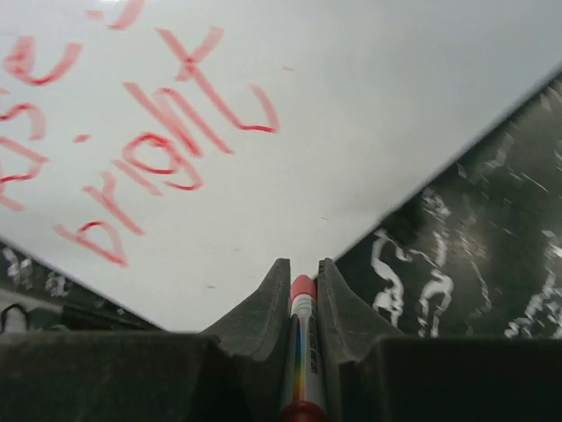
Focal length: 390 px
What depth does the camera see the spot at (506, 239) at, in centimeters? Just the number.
27.0
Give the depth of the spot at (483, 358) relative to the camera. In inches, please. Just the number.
1.2
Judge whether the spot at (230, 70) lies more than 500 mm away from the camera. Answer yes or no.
No
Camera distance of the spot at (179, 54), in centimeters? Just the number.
23.9
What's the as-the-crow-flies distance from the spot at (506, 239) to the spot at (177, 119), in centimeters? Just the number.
24.4
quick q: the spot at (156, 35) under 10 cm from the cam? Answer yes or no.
No
